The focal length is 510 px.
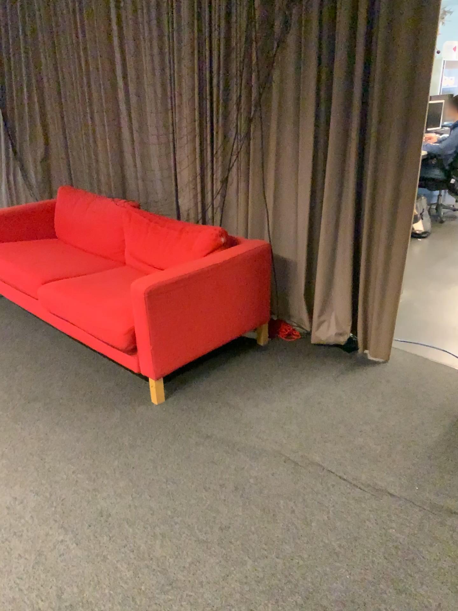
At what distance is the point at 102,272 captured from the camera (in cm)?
316

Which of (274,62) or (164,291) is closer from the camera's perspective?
(164,291)

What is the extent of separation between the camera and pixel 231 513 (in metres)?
1.87

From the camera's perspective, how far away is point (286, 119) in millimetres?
2775

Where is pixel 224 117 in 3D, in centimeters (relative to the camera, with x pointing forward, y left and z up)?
(300, 2, 107)

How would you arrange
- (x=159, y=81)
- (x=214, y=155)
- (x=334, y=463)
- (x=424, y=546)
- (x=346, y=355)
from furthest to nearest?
(x=159, y=81) → (x=214, y=155) → (x=346, y=355) → (x=334, y=463) → (x=424, y=546)

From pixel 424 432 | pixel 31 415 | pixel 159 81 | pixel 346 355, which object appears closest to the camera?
pixel 424 432

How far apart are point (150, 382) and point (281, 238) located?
1.16m

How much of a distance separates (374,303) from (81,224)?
2.12 m

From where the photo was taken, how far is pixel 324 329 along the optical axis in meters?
3.00

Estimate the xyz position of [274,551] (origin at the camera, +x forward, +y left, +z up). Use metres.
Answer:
(1.72, -0.16, -0.85)

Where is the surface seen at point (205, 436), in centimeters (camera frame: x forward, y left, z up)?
(229, 10, -62)

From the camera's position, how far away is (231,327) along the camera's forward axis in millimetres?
2779

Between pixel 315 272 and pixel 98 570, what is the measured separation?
1.90 metres

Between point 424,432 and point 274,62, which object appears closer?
point 424,432

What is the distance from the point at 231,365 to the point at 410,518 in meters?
1.27

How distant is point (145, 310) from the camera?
236 cm

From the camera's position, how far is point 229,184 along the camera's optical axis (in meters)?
3.12

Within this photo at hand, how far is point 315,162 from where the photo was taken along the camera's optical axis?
275cm

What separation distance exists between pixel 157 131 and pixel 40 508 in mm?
2553

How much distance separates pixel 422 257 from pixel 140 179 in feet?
8.30

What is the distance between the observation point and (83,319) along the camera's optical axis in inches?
104

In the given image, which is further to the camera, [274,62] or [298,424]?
[274,62]
